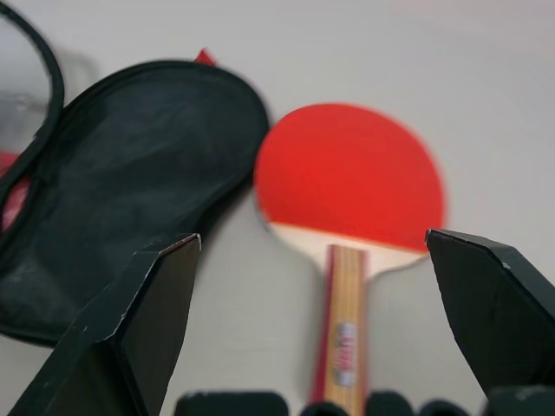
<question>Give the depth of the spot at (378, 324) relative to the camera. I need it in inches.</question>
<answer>7.9</answer>
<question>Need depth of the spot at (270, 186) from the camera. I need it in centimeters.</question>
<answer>24.7</answer>
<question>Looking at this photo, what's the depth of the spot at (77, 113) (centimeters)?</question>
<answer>27.6</answer>
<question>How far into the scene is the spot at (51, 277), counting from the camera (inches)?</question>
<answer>8.1</answer>
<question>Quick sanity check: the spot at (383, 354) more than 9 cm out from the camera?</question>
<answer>Yes.</answer>
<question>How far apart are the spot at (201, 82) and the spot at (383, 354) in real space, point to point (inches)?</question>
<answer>10.1</answer>
